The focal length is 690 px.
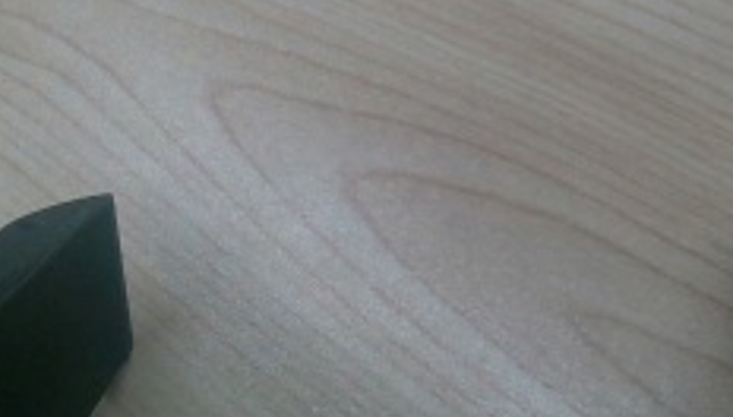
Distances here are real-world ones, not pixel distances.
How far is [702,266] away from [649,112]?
2.6cm

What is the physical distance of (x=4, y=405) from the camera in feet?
0.209

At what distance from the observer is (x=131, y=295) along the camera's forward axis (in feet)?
0.329

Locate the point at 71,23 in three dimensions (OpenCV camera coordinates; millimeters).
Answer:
(-52, -33, 121)

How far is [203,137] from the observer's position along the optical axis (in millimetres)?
110

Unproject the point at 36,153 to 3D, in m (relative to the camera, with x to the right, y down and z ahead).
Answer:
(-0.052, -0.009, 0.111)

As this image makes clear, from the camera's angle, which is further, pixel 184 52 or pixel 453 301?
pixel 184 52

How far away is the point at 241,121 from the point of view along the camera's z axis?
111 millimetres

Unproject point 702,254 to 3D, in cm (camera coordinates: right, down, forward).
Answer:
(4.9, 0.7, 9.8)

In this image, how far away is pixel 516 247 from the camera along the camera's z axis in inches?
3.92

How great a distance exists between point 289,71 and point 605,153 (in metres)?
0.053

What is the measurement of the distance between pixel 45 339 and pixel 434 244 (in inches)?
2.06

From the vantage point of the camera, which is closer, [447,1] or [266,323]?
[266,323]

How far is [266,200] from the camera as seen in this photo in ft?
0.345

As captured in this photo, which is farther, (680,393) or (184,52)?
(184,52)

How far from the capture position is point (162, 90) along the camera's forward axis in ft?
0.375

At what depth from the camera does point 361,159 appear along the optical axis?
0.107 metres

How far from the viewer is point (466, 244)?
3.95 inches

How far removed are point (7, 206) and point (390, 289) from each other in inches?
2.36

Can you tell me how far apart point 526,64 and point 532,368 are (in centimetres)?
5.0

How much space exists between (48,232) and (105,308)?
0.039 feet
